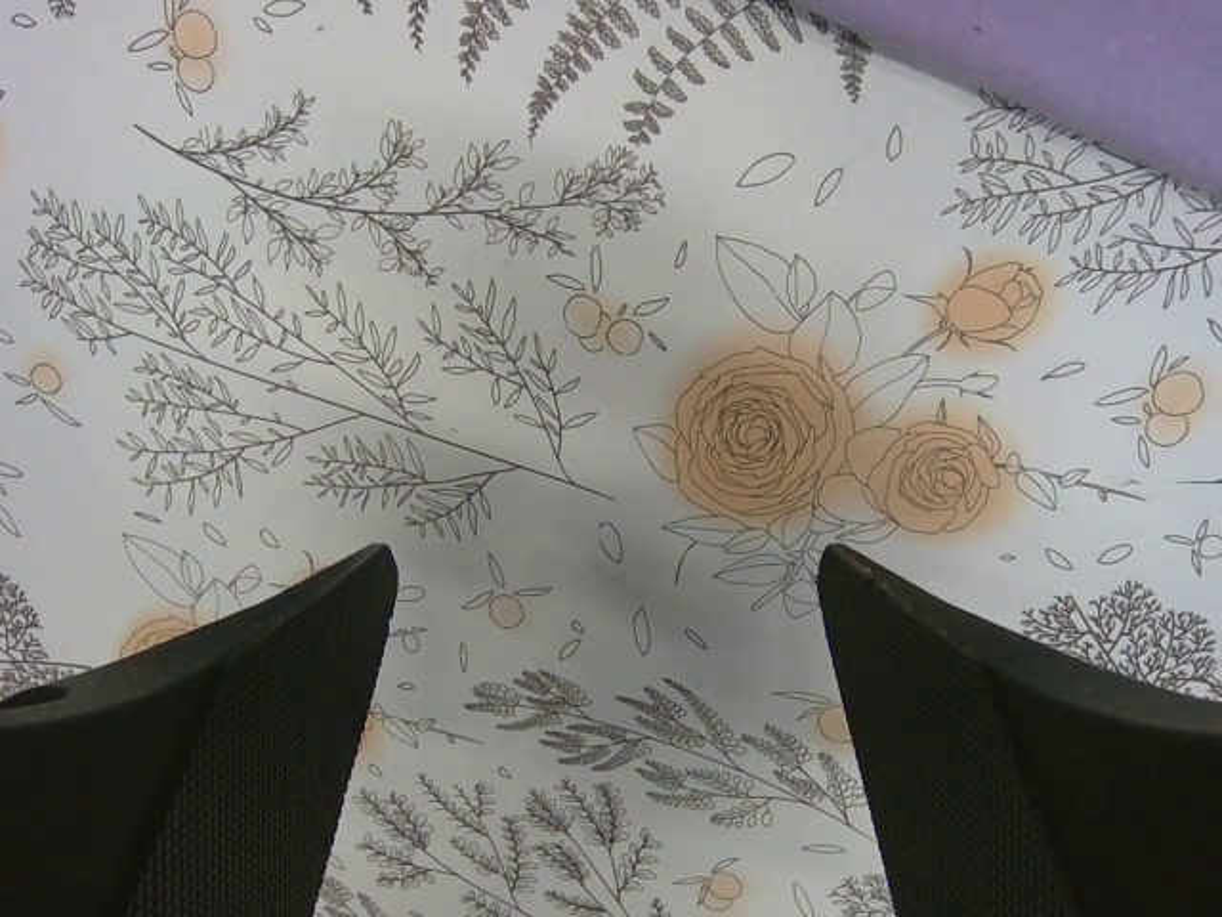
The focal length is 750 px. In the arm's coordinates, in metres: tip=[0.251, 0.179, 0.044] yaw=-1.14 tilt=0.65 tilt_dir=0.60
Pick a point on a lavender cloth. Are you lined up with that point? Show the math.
Lavender cloth: pixel (1127, 71)
Going straight down, the gripper lands at: (623, 515)
Gap right in the picture ≈ 0.097 m
Gap up in the picture ≈ 0.094 m
Picture right, in the arm's axes = (cos(yaw), sin(yaw)) = (cos(-1.14), sin(-1.14)) = (0.418, -0.909)
Picture up, in the arm's axes = (-sin(yaw), cos(yaw)) = (0.909, 0.418)
Move = gap right × picture right + gap up × picture up = 0.097 × (0.418, -0.909) + 0.094 × (0.909, 0.418) = (0.126, -0.049) m
Target = tip + move = (0.251, 0.179) + (0.126, -0.049) = (0.377, 0.130) m
Length of the move = √(0.126² + (-0.049)²) = 0.135 m
Lined up (within 0.02 m)? 0.135 ≥ 0.02, so no
